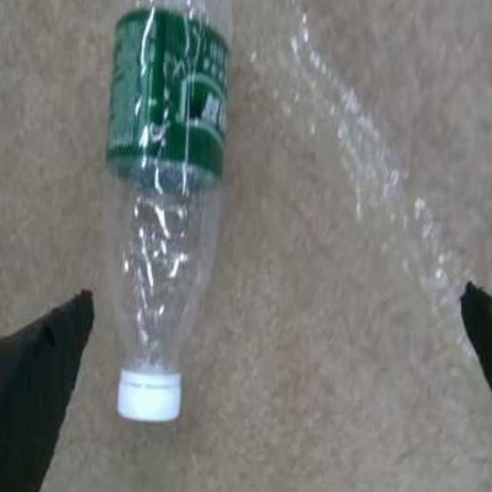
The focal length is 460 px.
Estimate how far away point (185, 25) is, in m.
0.221
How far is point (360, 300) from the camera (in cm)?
28.5
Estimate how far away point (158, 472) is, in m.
0.266
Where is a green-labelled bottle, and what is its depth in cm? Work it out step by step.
Pixel: (169, 105)
Edges: (112, 195), (221, 199)
Size in pixels = √((221 − 112)² + (199 − 195)²) = 109 px
Physical size ≈ 5.6 cm
Distance from the camera = focal length × physical size / size in pixels = 460 × 5.6 / 109 = 23.6 cm
